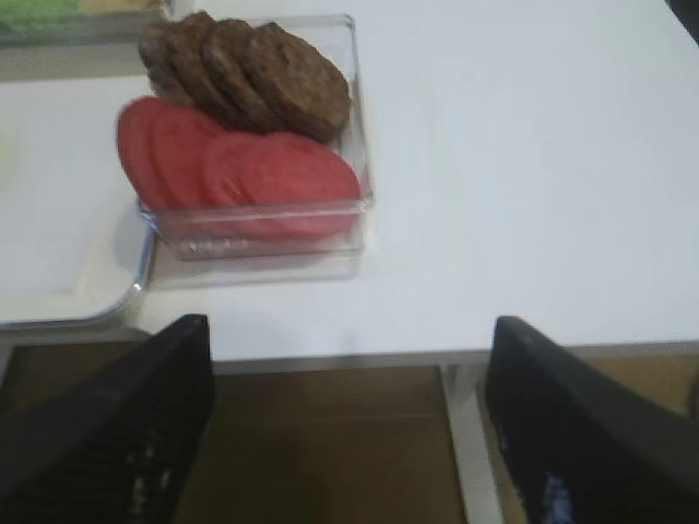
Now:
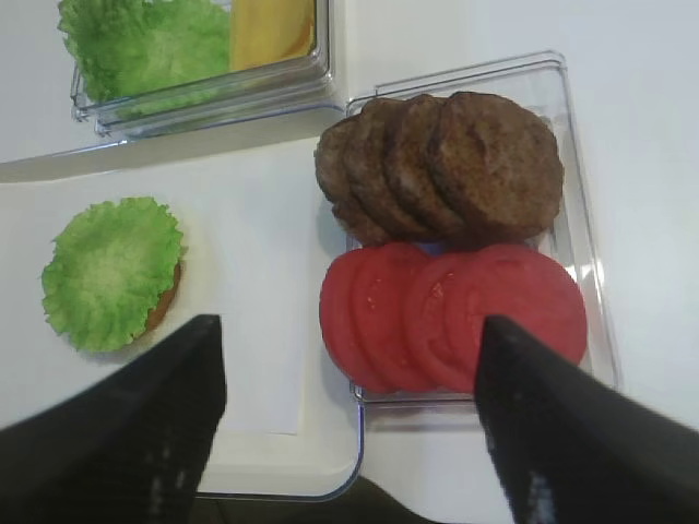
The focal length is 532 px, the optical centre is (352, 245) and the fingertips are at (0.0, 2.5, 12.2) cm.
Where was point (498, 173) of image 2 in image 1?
[297, 79]
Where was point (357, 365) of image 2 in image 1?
[148, 176]
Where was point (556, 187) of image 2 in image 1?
[344, 107]
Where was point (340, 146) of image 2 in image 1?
[163, 29]
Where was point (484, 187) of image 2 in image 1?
[284, 79]
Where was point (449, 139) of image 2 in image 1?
[259, 40]
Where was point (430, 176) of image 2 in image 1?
[240, 62]
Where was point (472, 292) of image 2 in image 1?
[265, 157]
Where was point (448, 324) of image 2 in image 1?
[240, 171]
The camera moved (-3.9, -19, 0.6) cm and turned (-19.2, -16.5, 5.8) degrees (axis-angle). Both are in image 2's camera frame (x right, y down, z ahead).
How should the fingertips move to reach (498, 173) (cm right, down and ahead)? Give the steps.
Match in image 1: (297, 79)
Lens distortion: small
Without the rotation = (297, 79) rotated by (19.2, 16.5, -5.8) degrees = (427, -152)
Disparity in y = -152 - 173 = -325 px
Pixels from centre = -152 - 245 = -397 px
Depth = (focal length × move down - pixels from centre × move ahead) / disparity = (532 × (-19) - (-397) × 0.6) / (-325) = (-10108 - (-238.2)) / (-325) = -9869.8 / (-325) = 30.4 cm
Right of the camera = (x - centre x) × depth / focal length = (498 - 352) × 30.4 / 532 = 8.3 cm
Down from the camera = (y - centre y) × depth / focal length = (173 - 245) × 30.4 / 532 = -4.1 cm
Offset = (right, down, depth) - fingertips = (8.3, -4.1, 30.4) - (0.0, 2.5, 12.2) = (8.3, -6.6, 18.2) cm
Would the fingertips close on that exact spot? no
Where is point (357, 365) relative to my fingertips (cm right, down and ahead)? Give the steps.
Match in image 1: (148, 176)
Lens distortion: small
Without the rotation = (148, 176) rotated by (19.2, 16.5, -5.8) degrees = (285, 5)
Disparity in y = 5 - 365 = -360 px
Pixels from centre = 5 - 245 = -240 px
Depth = (focal length × move down - pixels from centre × move ahead) / disparity = (532 × (-19) - (-240) × 0.6) / (-360) = (-10108 - (-144)) / (-360) = -9964 / (-360) = 27.7 cm
Right of the camera = (x - centre x) × depth / focal length = (357 - 352) × 27.7 / 532 = 0.3 cm
Down from the camera = (y - centre y) × depth / focal length = (365 - 245) × 27.7 / 532 = 6.2 cm
Offset = (right, down, depth) - fingertips = (0.3, 6.2, 27.7) - (0.0, 2.5, 12.2) = (0.3, 3.7, 15.5) cm
Would the fingertips close on that exact spot? no
